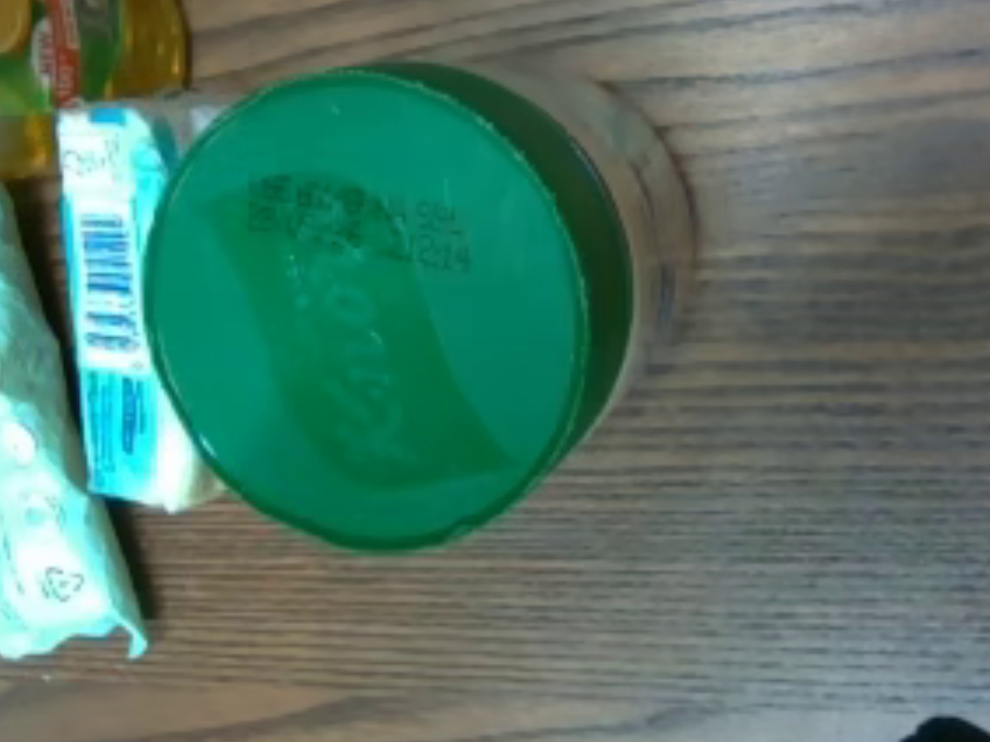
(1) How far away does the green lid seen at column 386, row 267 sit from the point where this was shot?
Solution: 14.8 cm.
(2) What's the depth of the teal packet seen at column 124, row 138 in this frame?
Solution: 19.6 cm.
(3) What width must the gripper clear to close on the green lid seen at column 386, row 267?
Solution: 6.7 cm.
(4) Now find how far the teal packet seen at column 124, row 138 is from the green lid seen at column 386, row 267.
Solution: 6.9 cm.
